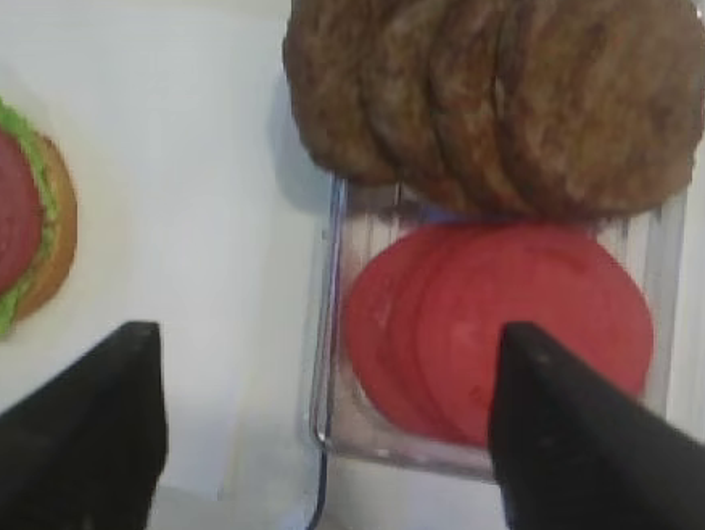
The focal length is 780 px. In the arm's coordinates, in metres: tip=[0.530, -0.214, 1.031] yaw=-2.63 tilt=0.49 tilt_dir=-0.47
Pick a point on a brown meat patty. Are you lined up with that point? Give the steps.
Brown meat patty: at (604, 66)
Spot straight below the gripper: (456, 299)
Gap right in the picture ≈ 0.050 m
Gap up in the picture ≈ 0.080 m
Picture right, in the arm's axes = (cos(yaw), sin(yaw)) = (cos(-2.63), sin(-2.63)) = (-0.872, -0.490)
Picture up, in the arm's axes = (-sin(yaw), cos(yaw)) = (0.490, -0.872)
Move = gap right × picture right + gap up × picture up = 0.050 × (-0.872, -0.490) + 0.080 × (0.490, -0.872) = (-0.004, -0.094) m
Target = tip + move = (0.530, -0.214) + (-0.004, -0.094) = (0.526, -0.308) m
Length of the move = √((-0.004)² + (-0.094)²) = 0.094 m
Lined up (within 0.02 m)? 0.094 ≥ 0.02, so no
